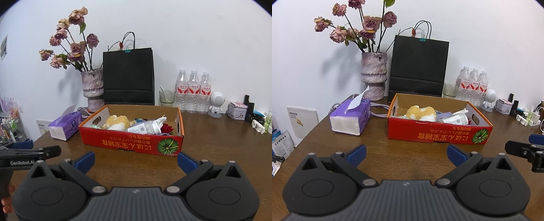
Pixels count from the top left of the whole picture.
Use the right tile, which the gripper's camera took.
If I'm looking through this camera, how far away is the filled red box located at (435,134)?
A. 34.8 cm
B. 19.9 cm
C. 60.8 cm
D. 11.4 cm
A
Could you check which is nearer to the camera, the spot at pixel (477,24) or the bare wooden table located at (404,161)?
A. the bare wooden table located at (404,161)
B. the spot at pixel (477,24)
A
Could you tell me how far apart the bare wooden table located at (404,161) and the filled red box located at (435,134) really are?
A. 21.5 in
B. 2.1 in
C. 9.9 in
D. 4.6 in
D
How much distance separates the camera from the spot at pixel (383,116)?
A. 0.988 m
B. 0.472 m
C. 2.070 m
B
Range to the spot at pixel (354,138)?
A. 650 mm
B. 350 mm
B
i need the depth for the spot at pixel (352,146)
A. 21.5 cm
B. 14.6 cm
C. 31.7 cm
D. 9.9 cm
C
